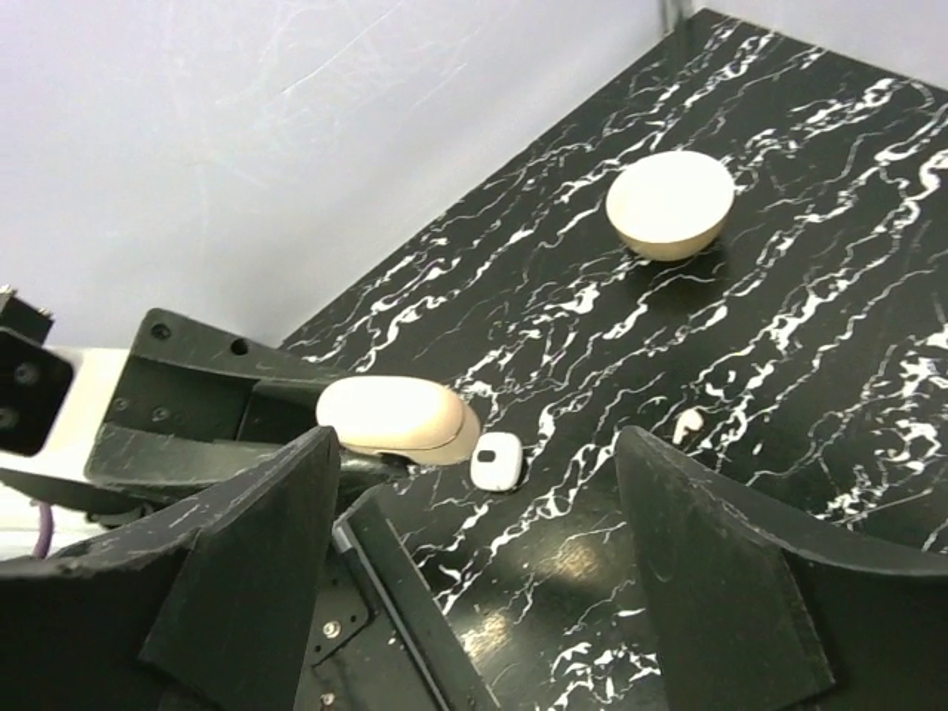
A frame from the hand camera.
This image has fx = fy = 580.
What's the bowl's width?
0.11 metres

